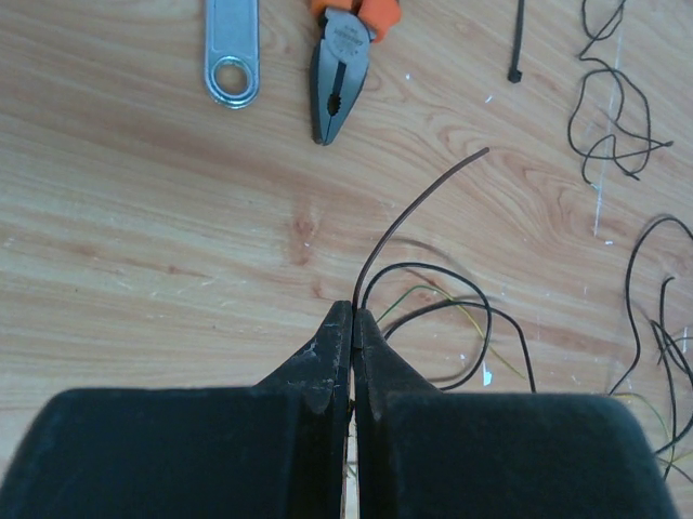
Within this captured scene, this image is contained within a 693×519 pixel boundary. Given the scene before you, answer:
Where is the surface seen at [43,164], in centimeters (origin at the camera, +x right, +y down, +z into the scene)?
(-13.4, -4.3, 18.1)

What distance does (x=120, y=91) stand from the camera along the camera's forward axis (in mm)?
191

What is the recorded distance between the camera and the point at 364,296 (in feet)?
0.83

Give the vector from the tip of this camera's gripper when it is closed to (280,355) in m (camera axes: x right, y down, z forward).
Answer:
(-0.039, 0.032, 0.083)

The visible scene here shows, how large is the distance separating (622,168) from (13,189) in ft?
1.34

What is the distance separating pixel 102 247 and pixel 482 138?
0.23 metres

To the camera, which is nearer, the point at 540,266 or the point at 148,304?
the point at 148,304

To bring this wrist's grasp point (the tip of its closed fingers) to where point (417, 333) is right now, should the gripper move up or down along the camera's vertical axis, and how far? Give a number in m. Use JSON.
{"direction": "down", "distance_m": 0.026}

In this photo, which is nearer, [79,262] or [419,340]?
[79,262]

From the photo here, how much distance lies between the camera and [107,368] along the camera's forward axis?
197mm

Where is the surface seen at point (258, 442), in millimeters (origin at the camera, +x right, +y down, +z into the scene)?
(-7, 13, 32)

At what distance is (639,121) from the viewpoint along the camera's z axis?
355mm

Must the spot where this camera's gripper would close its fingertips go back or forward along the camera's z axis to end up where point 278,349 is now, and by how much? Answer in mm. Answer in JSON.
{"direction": "forward", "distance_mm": 83}

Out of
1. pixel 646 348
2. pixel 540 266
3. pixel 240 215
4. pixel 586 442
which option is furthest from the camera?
pixel 646 348

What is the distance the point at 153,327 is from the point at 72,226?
5.8 centimetres

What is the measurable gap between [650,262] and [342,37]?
1.097 ft

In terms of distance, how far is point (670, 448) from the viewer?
409 mm

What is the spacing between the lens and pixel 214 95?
203 mm

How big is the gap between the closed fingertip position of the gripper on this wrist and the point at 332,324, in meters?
0.03

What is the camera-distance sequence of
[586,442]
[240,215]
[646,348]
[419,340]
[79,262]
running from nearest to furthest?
[586,442] → [79,262] → [240,215] → [419,340] → [646,348]

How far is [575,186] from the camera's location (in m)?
0.33

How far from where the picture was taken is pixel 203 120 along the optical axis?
207mm

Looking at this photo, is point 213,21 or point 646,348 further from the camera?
point 646,348

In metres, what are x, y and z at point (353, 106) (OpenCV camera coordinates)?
(0.000, -0.090, 0.241)

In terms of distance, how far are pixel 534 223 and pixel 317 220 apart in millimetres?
169

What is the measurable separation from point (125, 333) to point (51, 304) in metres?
0.03

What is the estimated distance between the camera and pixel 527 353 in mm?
314
